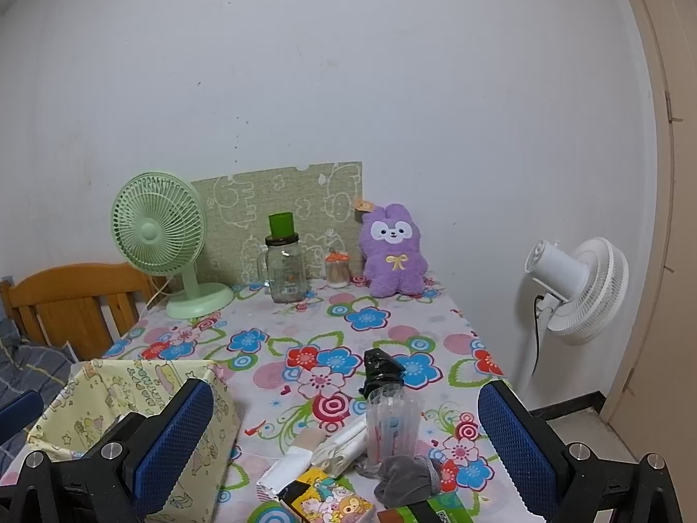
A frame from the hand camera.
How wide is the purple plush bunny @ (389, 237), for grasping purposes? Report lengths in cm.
roughly 12 cm
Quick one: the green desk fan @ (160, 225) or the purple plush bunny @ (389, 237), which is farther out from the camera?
The purple plush bunny is the farther one.
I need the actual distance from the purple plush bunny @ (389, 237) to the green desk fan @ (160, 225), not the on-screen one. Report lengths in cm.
About 47 cm.
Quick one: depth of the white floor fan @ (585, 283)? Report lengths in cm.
About 61 cm from the camera.
